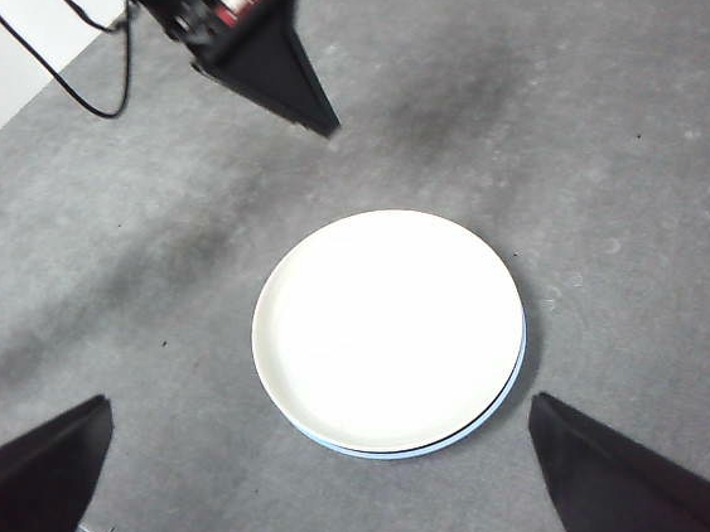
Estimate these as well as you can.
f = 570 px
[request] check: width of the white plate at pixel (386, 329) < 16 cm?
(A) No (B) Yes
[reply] A
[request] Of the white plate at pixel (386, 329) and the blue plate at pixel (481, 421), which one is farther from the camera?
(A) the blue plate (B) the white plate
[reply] B
